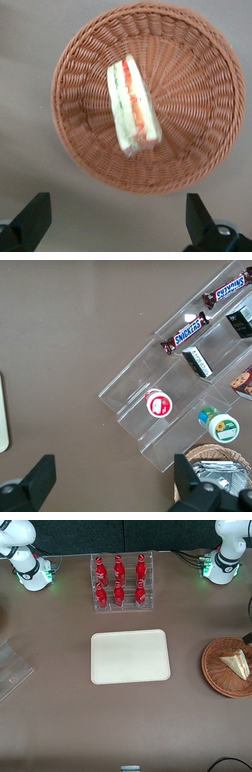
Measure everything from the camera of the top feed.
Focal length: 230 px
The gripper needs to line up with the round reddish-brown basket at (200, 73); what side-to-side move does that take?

Right 11.6 cm.

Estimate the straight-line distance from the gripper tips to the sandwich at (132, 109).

15.0 cm.

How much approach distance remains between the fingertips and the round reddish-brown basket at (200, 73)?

22.6 cm.

